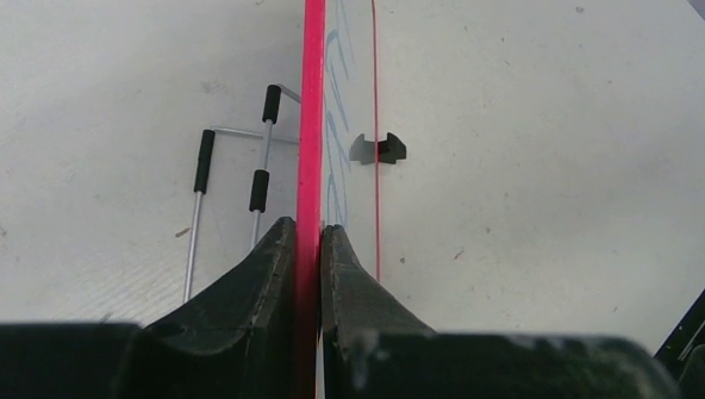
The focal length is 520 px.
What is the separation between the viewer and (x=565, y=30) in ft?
1.975

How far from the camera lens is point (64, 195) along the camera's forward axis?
0.378 metres

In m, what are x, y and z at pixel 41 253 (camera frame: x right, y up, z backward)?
(-0.226, -0.039, -0.363)

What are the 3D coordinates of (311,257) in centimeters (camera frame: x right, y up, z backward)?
(-1.0, -1.4, -12.6)

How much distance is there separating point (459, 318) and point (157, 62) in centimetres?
34.2

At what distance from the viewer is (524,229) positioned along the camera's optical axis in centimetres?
50.6

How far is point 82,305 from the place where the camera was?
0.363 meters

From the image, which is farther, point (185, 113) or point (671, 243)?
point (671, 243)

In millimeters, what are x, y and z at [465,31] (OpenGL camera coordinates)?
(121, 181, -552)

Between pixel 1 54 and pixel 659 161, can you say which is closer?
pixel 1 54

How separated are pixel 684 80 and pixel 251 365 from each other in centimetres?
73.8

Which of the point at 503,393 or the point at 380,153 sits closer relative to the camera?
the point at 503,393

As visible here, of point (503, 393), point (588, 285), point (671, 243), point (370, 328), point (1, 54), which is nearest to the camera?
point (503, 393)

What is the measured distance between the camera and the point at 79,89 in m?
0.402

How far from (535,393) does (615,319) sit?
54.4 cm

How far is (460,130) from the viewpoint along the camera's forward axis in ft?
1.686

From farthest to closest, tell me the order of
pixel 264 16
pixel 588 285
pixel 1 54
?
1. pixel 588 285
2. pixel 264 16
3. pixel 1 54

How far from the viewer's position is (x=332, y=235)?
12.7cm

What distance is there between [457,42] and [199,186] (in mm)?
312

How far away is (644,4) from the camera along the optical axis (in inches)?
26.08

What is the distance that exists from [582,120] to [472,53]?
14.5cm

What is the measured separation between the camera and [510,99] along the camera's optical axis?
0.545m

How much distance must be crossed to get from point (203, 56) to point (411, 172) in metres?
0.215
